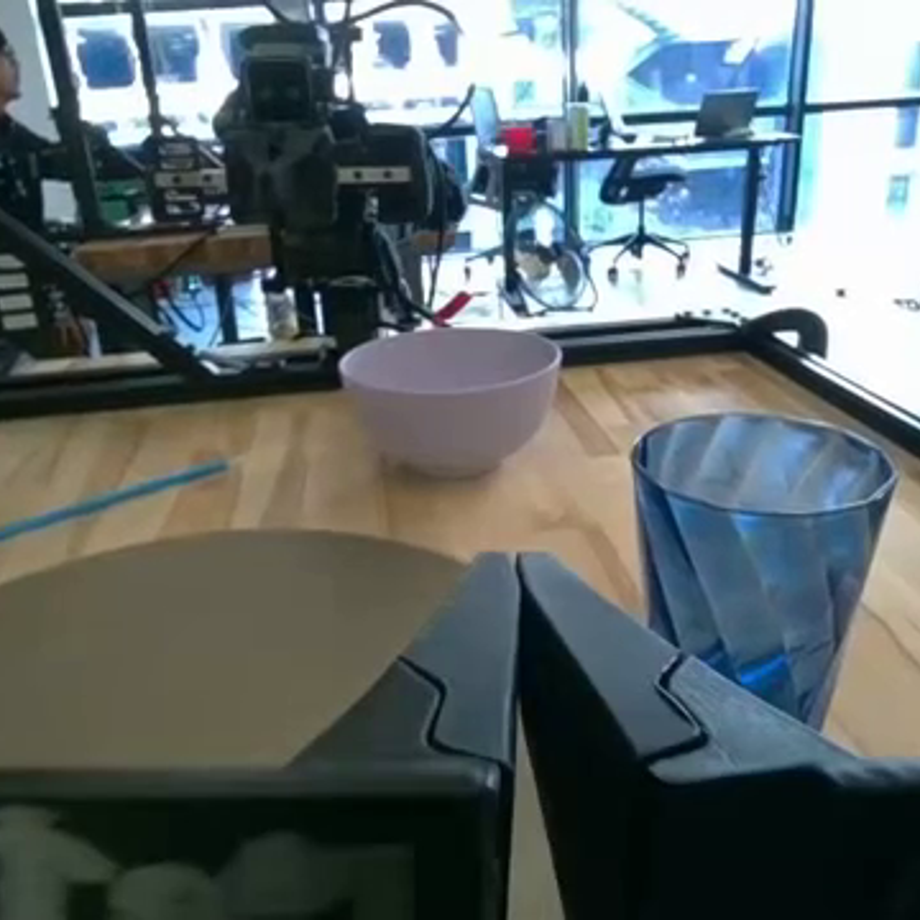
### The cup is the target. Which way does the bowl at [440, 433] have to move in the image to reach it, right or left?
Right.

### Seen from the camera, does the cup have to move closer or farther to get over to the bowl at [440, 433]?
Farther.

### Does the bowl at [440, 433] measure under 5 cm across?
No.

